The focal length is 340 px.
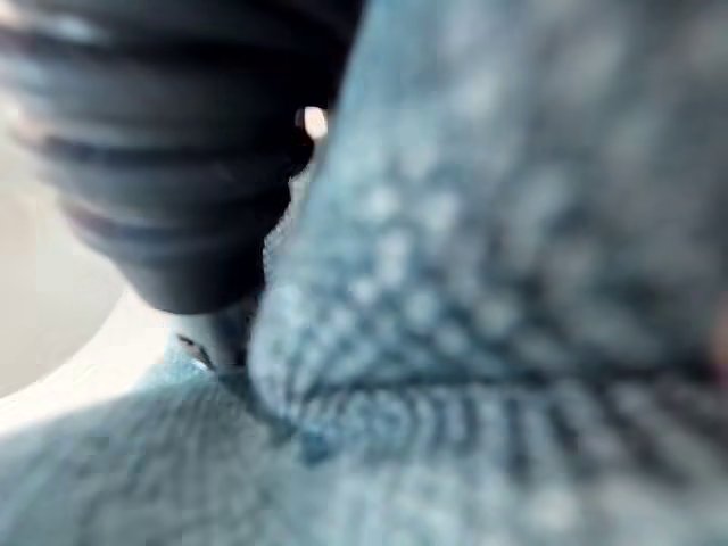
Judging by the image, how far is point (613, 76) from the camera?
2.65 inches

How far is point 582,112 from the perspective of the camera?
7.0 cm

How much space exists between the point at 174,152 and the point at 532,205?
81mm

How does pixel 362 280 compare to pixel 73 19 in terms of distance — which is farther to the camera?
pixel 73 19

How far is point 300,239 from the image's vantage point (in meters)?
0.07

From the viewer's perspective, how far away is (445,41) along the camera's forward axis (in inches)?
2.95

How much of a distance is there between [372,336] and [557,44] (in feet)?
0.23

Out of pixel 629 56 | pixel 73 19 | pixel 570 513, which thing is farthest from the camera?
pixel 73 19

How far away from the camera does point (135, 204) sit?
0.300 feet

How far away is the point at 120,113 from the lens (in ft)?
0.24

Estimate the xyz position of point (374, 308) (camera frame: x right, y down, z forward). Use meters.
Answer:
(0.004, 0.004, 0.064)

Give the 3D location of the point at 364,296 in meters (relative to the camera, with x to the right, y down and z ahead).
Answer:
(0.002, 0.002, 0.065)

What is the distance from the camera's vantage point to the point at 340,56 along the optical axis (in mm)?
78

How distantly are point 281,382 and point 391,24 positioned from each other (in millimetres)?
63

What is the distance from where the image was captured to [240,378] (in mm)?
61

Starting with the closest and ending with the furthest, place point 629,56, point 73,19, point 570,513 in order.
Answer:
point 570,513
point 629,56
point 73,19

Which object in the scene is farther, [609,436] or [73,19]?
[73,19]

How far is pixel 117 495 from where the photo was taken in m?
0.06

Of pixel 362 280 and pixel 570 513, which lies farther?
pixel 362 280

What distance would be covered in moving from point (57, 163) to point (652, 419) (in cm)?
12.9

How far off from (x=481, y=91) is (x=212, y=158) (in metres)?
0.07

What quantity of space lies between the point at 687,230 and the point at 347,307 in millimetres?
53

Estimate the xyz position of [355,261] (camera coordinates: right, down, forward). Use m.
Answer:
(0.000, -0.005, 0.067)
